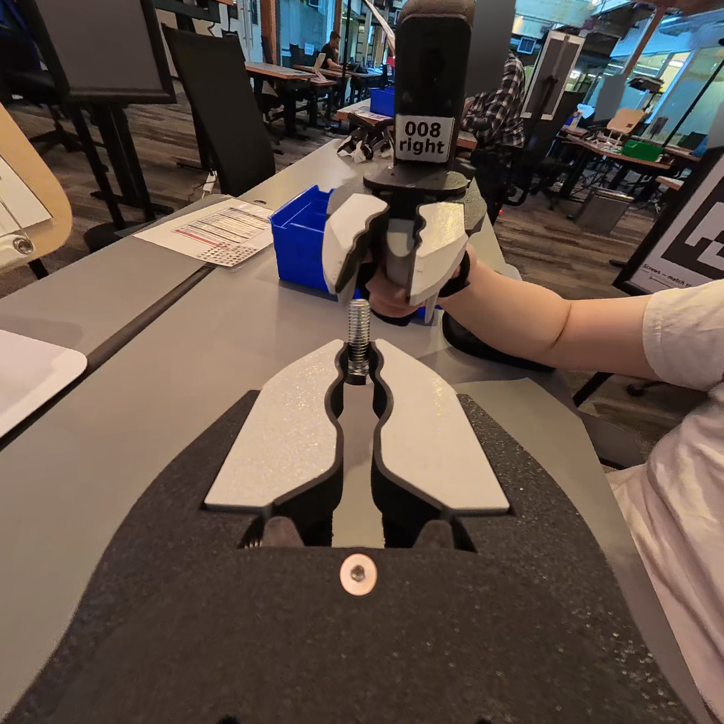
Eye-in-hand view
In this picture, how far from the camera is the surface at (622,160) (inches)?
I'd estimate 132 in.

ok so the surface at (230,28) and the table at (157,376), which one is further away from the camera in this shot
I think the surface at (230,28).

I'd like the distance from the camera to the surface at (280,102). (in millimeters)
Around 4161 mm.

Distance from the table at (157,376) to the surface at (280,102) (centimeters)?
Close to 531 cm.

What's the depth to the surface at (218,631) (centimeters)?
4 cm or so.

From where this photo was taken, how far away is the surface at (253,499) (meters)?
It's 0.06 m away.

